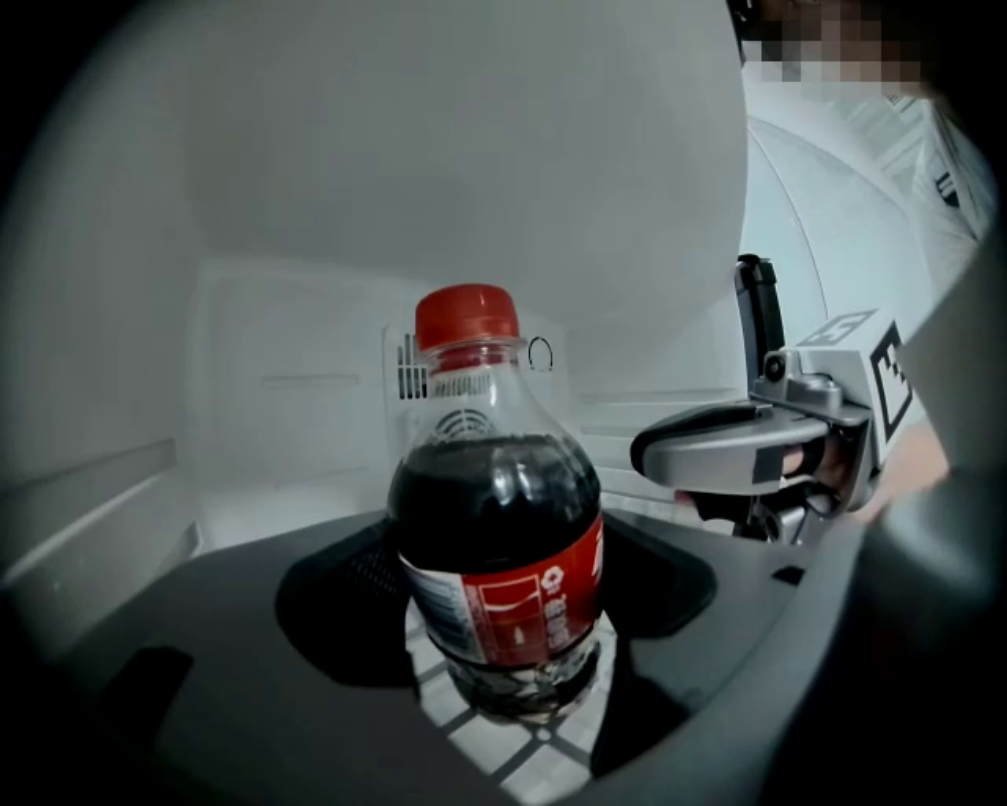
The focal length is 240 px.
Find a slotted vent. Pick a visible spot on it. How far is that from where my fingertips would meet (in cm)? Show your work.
Where the fingertips would meet: pixel (521, 511), depth: about 11.0 cm
Slotted vent: pixel (411, 370), depth: about 15.5 cm
Ahead = object depth - fingertip depth = 15.5 - 11.0 = 4.5 cm
Right of the fingertips: about -7.2 cm
Down from the fingertips: about -7.5 cm
Straight-line distance = sqrt(ahead^2 + right^2 + down^2) = sqrt(4.5^2 + (-7.2)^2 + (-7.5)^2) = 11.3 cm
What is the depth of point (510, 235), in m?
0.12
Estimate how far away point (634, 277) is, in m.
0.17
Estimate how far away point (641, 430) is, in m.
0.24
